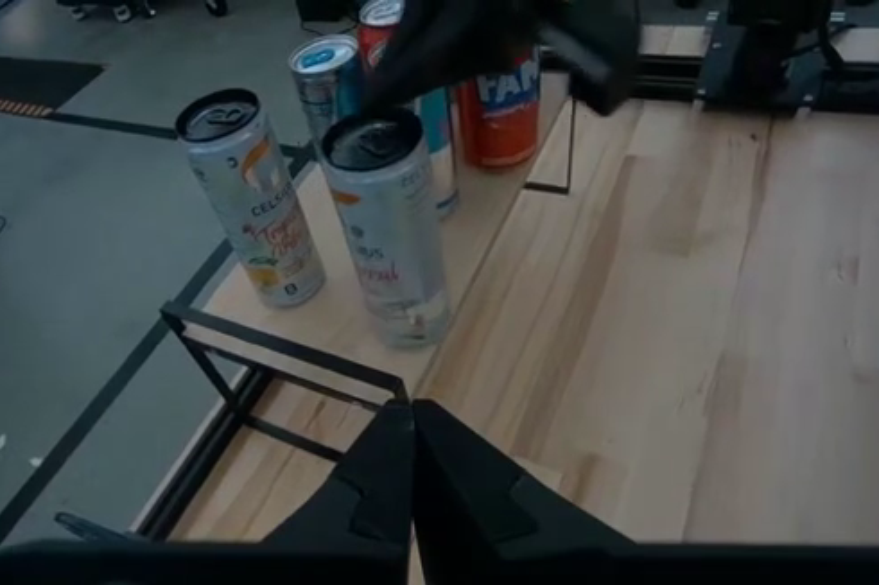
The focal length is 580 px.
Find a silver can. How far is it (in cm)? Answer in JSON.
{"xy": [223, 122], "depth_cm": 34.7}
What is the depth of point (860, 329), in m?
0.499
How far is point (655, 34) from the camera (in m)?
0.822
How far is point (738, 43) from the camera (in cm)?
68.3
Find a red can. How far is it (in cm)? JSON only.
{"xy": [497, 97], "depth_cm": 44.2}
